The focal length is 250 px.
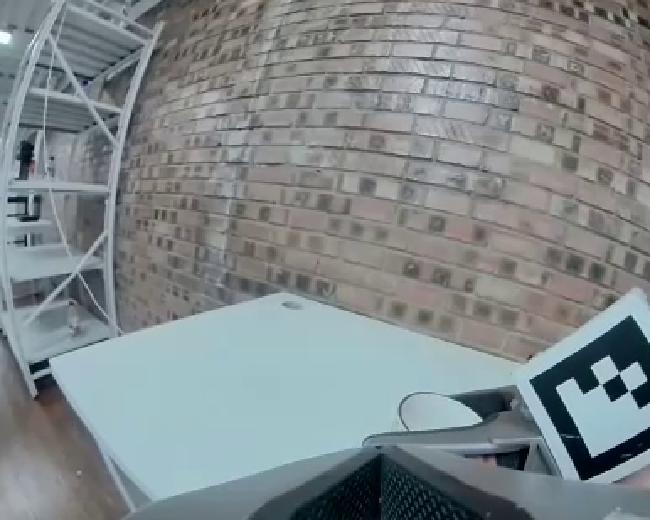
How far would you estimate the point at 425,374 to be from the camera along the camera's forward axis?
406 millimetres

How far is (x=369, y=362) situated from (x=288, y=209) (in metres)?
0.529

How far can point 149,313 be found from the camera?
118.8 centimetres

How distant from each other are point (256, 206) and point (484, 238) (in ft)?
2.226

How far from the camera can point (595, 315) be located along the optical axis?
1.344ft

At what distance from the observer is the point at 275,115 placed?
0.807m

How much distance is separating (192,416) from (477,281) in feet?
2.052

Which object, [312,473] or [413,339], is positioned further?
[413,339]

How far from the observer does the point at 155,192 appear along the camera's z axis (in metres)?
1.109

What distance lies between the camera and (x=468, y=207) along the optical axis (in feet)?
1.850

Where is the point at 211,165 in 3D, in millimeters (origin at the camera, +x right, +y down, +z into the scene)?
(-424, -357, 935)

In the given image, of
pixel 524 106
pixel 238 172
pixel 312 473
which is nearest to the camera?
pixel 312 473

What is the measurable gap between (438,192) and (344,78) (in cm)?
45.0

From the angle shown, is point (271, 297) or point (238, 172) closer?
point (271, 297)

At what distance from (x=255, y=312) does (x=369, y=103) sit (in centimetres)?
62.8

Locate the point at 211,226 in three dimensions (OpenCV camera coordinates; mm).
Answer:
(-419, -131, 939)

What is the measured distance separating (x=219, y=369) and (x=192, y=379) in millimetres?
44

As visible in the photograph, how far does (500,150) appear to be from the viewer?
0.526 meters

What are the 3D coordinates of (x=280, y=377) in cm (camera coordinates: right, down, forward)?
(-6.8, 16.6, 34.0)

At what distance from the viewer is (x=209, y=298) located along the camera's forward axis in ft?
3.154

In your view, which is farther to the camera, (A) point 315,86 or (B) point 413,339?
(A) point 315,86

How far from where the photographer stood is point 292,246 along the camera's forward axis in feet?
2.572

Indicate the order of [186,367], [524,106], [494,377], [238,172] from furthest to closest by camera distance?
[238,172], [524,106], [494,377], [186,367]
